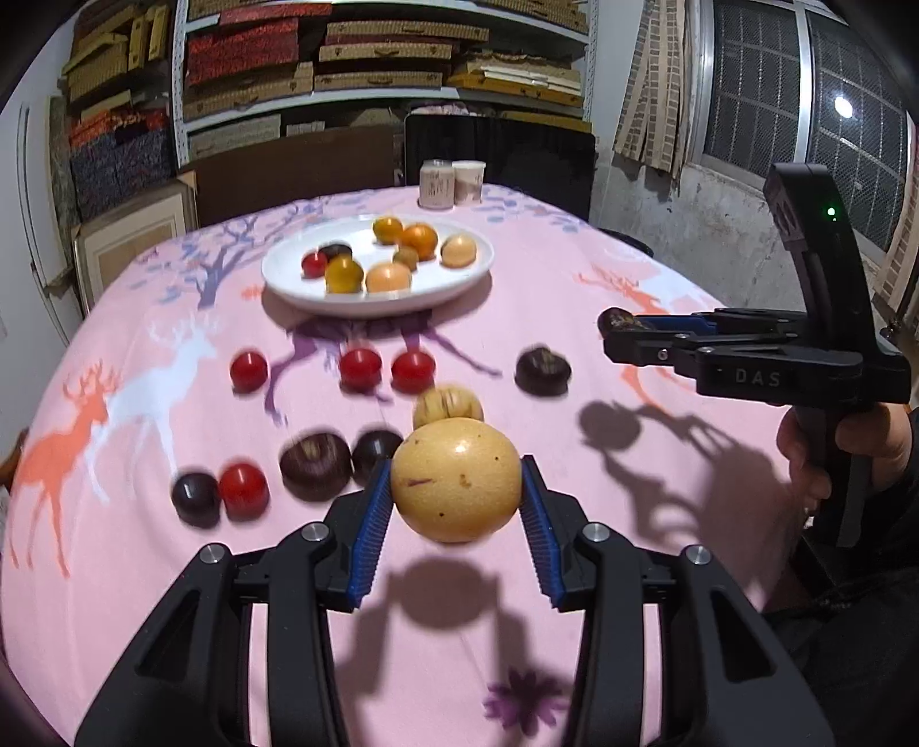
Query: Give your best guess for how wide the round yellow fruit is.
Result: ~4.1 cm
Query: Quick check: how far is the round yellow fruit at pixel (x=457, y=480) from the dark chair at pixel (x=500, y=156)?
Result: ~158.8 cm
